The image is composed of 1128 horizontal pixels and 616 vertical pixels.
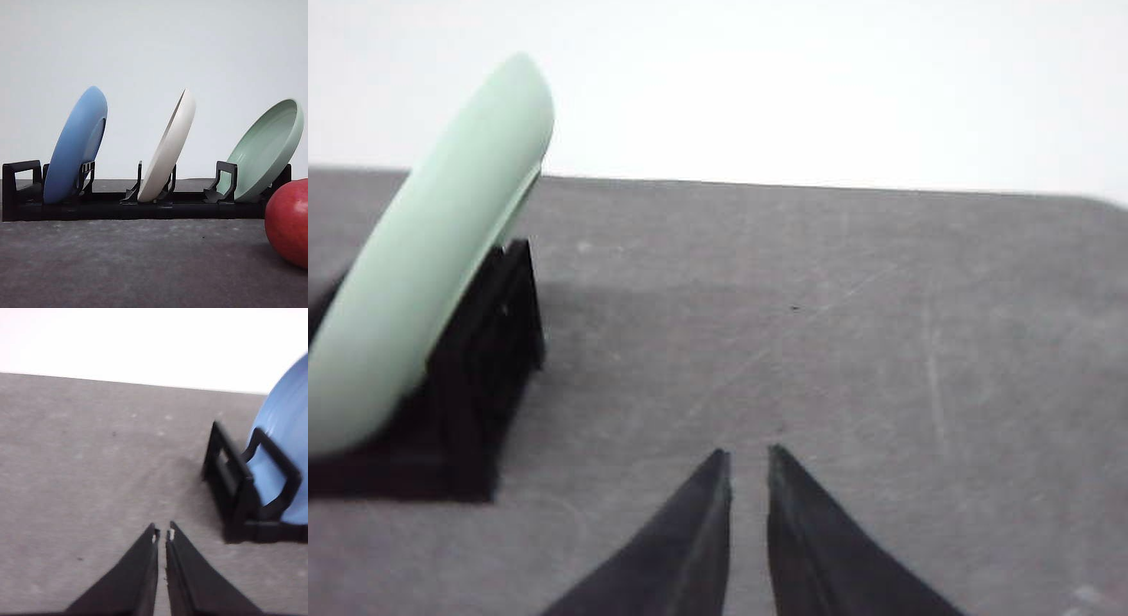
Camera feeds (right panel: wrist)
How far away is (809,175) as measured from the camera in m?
0.70

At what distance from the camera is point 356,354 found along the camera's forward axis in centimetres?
22.6

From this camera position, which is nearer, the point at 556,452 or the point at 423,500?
the point at 423,500

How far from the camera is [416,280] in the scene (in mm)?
226

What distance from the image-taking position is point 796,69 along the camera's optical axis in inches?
25.85

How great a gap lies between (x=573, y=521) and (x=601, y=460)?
0.04 m

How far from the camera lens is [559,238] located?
565mm

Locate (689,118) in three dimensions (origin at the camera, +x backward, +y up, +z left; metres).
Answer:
(-0.684, 0.197, 0.030)

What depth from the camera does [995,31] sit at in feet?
2.05

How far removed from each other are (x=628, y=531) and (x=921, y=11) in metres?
0.56

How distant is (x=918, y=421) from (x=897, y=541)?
89 mm

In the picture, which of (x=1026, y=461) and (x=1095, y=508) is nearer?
(x=1095, y=508)

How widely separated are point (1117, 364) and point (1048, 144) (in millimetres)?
347

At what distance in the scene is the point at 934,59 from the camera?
0.64 meters

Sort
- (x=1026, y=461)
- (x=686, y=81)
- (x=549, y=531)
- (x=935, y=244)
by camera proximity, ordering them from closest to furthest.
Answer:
(x=549, y=531) < (x=1026, y=461) < (x=935, y=244) < (x=686, y=81)

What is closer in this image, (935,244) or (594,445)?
(594,445)

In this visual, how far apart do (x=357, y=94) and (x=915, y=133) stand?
0.57 metres

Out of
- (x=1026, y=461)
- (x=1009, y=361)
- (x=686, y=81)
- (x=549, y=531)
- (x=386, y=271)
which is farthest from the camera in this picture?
(x=686, y=81)

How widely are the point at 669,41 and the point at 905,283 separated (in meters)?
0.34

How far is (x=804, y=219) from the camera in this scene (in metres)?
0.62

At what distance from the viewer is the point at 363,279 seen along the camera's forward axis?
215mm

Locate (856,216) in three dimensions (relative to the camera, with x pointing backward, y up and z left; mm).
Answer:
(-636, 91, -136)

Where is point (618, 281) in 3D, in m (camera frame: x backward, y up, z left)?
(-0.497, 0.020, 0.075)
